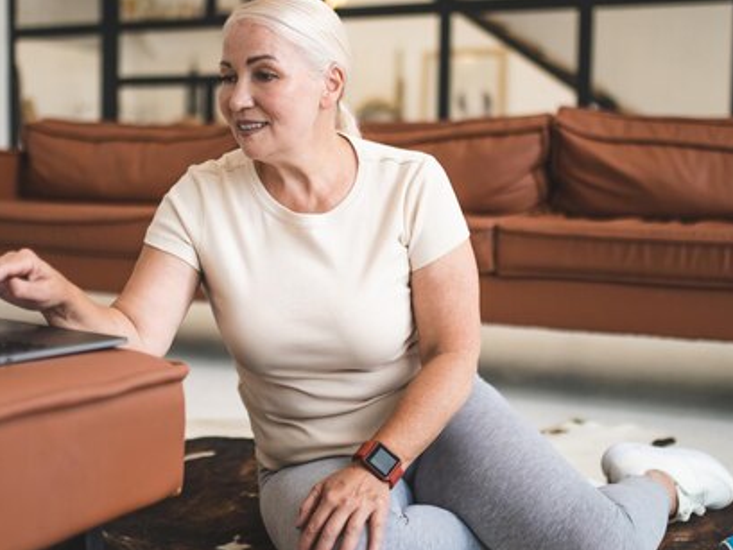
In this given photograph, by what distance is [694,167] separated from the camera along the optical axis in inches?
123

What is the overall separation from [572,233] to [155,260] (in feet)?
5.27

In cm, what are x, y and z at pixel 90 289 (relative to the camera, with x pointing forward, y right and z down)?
(339, -95, 5)

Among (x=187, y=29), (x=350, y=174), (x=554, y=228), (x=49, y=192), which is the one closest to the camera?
(x=350, y=174)

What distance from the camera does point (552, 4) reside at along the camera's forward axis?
5.28m

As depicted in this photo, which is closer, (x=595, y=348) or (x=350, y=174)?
(x=350, y=174)

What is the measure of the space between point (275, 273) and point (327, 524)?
356mm

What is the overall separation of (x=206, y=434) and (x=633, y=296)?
1210 millimetres

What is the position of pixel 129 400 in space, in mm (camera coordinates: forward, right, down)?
(1020, -243, 129)

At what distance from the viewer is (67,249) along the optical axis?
11.1ft

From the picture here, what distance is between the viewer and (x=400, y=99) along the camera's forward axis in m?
5.73

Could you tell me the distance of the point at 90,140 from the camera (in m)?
4.05

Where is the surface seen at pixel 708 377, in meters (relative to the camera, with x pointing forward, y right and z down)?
(3.26, 1.10, 0.33)

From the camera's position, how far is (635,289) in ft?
8.95

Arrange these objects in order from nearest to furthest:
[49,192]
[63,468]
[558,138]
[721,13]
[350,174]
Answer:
[63,468]
[350,174]
[558,138]
[49,192]
[721,13]

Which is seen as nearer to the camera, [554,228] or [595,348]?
[554,228]

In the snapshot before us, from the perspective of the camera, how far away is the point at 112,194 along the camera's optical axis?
3945 millimetres

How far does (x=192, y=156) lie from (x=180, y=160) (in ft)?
0.17

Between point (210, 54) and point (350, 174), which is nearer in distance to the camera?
point (350, 174)

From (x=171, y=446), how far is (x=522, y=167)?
7.83ft

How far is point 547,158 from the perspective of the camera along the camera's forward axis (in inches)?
133

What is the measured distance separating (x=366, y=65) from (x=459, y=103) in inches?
23.4

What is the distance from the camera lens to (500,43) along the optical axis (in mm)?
5447
